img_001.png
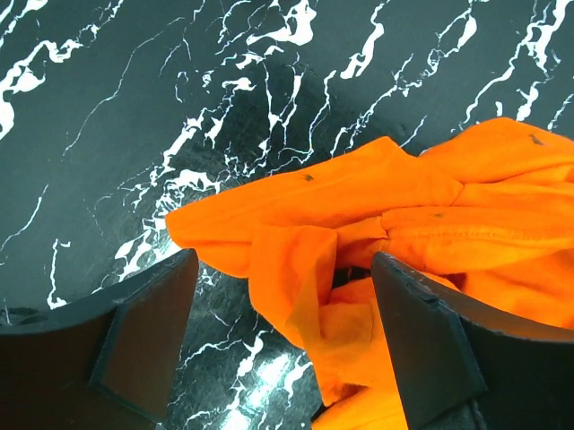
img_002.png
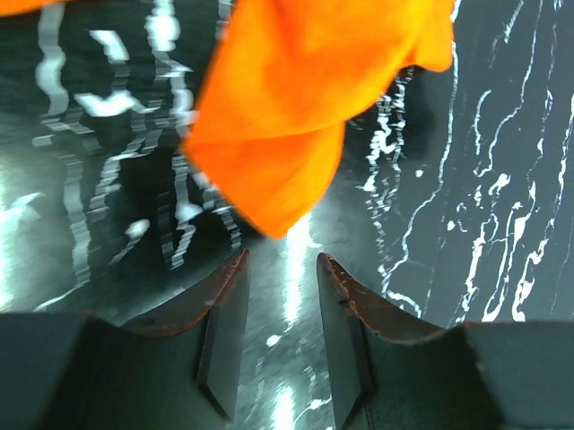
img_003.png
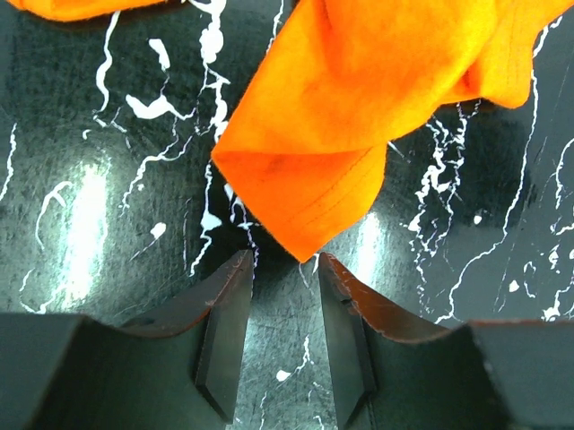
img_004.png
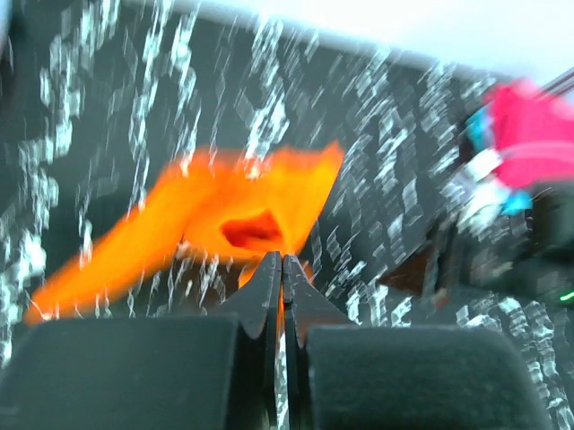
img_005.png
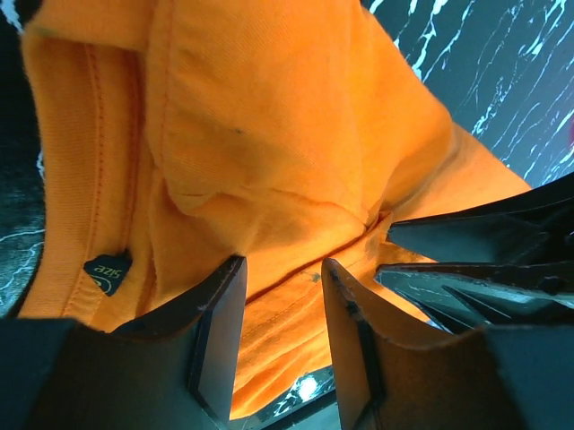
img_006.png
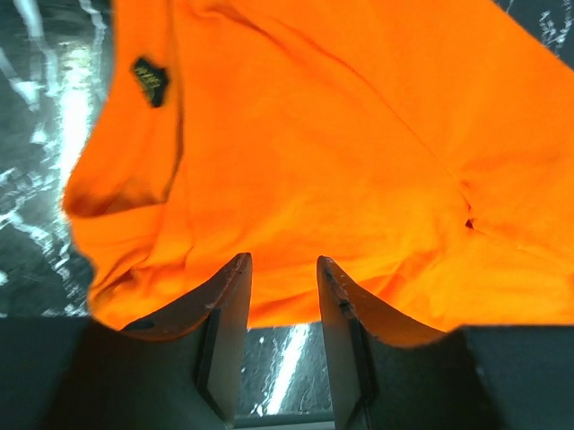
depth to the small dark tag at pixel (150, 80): 0.150 meters
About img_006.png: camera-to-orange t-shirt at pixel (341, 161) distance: 0.190 meters
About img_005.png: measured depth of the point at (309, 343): 0.213 meters
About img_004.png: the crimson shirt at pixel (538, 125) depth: 0.621 meters
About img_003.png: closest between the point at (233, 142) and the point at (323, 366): The point at (233, 142)
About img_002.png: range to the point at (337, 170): 0.179 meters
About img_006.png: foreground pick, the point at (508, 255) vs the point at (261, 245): The point at (261, 245)
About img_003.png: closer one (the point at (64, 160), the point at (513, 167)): The point at (64, 160)
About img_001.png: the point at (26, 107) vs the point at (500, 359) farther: The point at (26, 107)
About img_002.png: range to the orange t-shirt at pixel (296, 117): 0.133 meters
